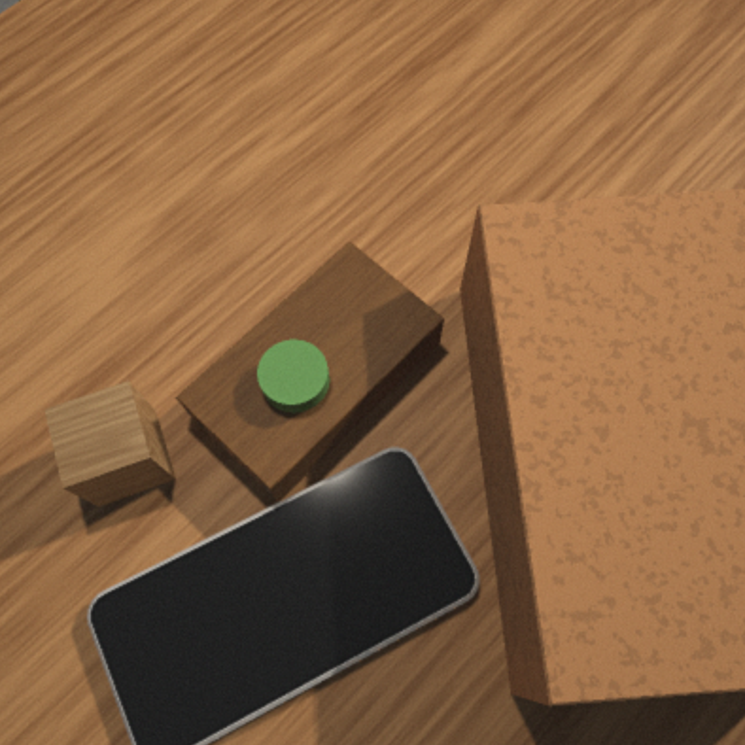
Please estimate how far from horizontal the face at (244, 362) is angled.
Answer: 0 deg
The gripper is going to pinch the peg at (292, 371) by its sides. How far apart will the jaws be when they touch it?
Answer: 2.9 centimeters
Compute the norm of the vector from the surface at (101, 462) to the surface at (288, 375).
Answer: 8.2 centimeters
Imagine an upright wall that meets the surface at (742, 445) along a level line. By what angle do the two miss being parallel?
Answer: 90 deg
